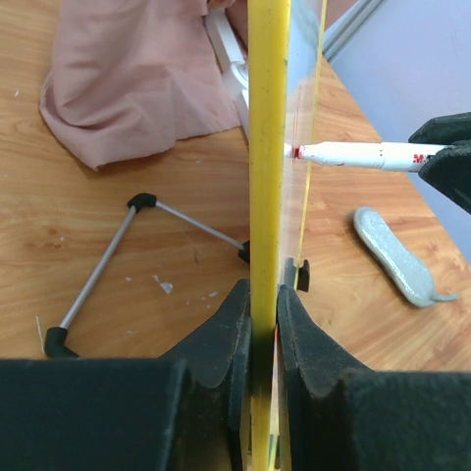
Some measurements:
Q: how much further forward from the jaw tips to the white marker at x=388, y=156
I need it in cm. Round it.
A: 3 cm in the pointing direction.
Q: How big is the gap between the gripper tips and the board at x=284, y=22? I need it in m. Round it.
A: The gap is 0.10 m.
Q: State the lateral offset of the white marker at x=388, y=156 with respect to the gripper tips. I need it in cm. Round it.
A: 4 cm to the right, more or less.
